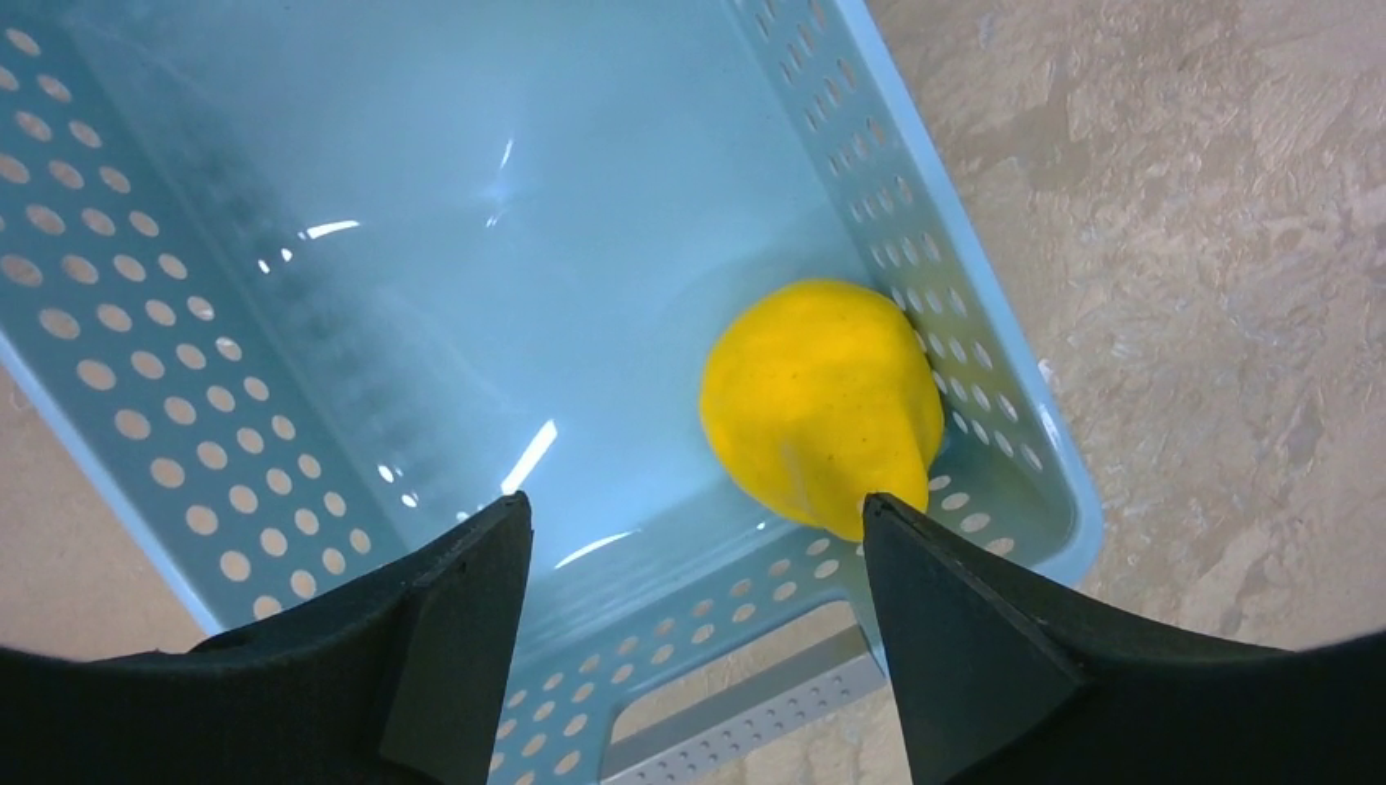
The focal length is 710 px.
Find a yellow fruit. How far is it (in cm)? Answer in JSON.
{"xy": [819, 401], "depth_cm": 17.8}
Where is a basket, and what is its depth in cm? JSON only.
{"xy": [149, 313], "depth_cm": 20.2}
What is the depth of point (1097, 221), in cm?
23.8
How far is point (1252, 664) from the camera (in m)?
0.05
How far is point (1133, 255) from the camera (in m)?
0.24
